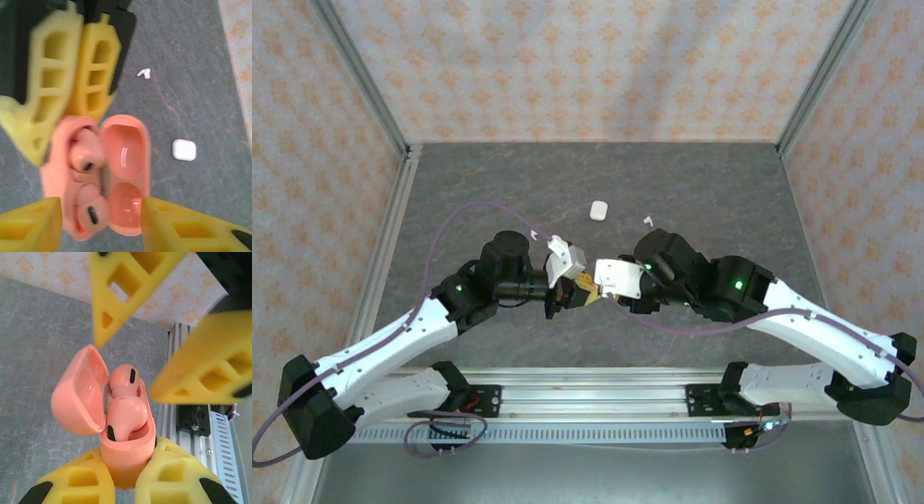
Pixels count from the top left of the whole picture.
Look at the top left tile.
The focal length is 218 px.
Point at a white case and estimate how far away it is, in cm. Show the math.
Pixel: (183, 150)
Opposite edges: (184, 139), (184, 160)
Apparent size = 160 - 139 = 21 px
Actual size: about 4.5 cm
Distance from the camera = focal length * actual size / apparent size = 218 * 4.5 / 21 = 46.7 cm
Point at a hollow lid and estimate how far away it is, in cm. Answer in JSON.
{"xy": [126, 177], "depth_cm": 9.8}
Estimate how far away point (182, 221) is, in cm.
7.0
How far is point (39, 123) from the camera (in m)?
0.086
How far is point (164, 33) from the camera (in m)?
0.536
